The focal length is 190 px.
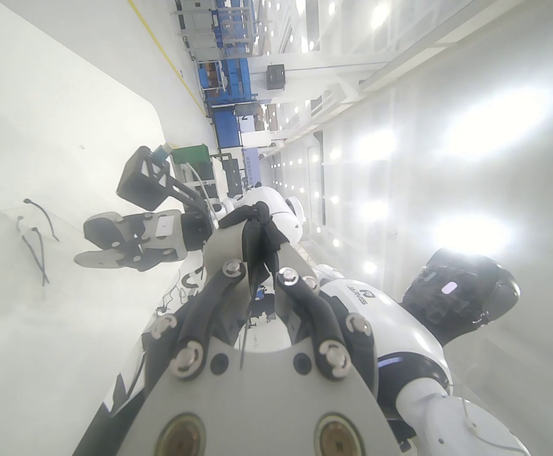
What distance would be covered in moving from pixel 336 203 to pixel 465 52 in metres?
3.696

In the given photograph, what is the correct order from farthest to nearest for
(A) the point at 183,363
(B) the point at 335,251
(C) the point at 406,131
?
(B) the point at 335,251
(C) the point at 406,131
(A) the point at 183,363

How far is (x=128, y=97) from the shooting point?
0.495 metres

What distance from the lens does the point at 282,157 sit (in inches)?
292.95

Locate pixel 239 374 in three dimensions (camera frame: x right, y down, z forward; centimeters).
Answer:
(-0.8, 4.7, 6.1)

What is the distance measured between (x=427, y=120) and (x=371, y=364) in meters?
3.708

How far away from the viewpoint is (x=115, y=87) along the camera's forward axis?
1.462 feet

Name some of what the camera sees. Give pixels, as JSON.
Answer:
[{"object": "thin black zip tie", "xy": [243, 349]}]

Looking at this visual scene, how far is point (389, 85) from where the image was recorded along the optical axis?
3.538 metres

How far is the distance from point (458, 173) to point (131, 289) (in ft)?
11.043

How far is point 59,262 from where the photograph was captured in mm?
282

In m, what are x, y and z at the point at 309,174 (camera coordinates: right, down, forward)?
(1.504, -1.770, 6.571)

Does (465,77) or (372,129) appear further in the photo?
(372,129)

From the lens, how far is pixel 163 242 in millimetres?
251

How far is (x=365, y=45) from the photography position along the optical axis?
3896 millimetres

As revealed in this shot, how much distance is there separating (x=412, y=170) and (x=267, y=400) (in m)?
3.815

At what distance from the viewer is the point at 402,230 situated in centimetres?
340.2

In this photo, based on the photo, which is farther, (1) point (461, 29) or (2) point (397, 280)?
(2) point (397, 280)
